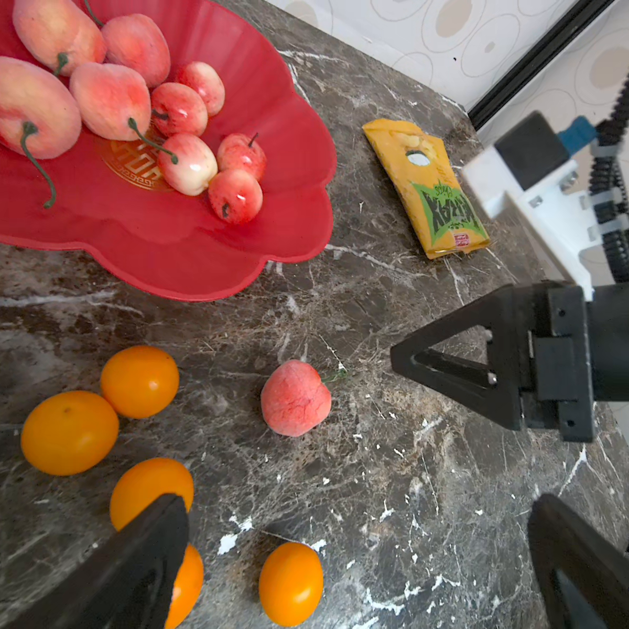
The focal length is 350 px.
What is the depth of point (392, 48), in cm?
55.1
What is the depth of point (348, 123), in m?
0.42
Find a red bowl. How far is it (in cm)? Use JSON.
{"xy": [153, 234], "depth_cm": 22.5}
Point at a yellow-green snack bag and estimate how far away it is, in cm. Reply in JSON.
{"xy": [411, 153], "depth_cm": 43.9}
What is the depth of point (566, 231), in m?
0.18
